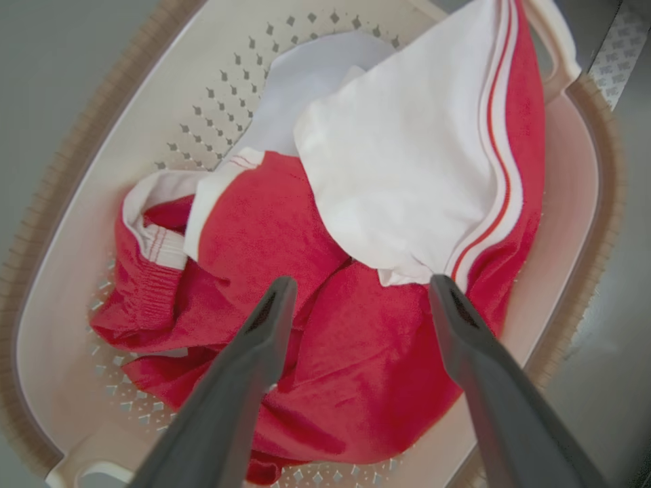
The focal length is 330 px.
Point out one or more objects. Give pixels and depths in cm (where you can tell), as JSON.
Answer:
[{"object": "basket", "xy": [57, 203], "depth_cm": 16.7}, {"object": "pale cloth", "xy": [323, 74], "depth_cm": 24.5}, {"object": "clothing", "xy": [343, 353]}]

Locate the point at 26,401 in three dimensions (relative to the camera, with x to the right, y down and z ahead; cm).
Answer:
(-14.9, 7.8, 16.8)

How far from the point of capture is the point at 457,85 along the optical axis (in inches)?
5.38

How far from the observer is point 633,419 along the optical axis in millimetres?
282

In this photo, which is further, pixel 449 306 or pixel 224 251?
pixel 224 251

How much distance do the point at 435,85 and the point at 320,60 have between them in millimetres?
123

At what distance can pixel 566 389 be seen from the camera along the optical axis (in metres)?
0.309

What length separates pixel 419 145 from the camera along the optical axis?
0.493 ft

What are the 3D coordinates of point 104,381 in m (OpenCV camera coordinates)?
(-0.134, 0.084, 0.206)

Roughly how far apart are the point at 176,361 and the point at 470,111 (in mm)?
224

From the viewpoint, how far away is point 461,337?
0.256 feet

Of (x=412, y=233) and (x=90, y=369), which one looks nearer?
(x=412, y=233)

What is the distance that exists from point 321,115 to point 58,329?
18.6 cm

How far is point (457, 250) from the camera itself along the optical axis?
0.469 ft

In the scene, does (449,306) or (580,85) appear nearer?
(449,306)

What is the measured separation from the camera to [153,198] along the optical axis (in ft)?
0.702

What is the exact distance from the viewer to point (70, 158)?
16.0cm

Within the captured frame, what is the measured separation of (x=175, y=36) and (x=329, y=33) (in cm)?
9.5
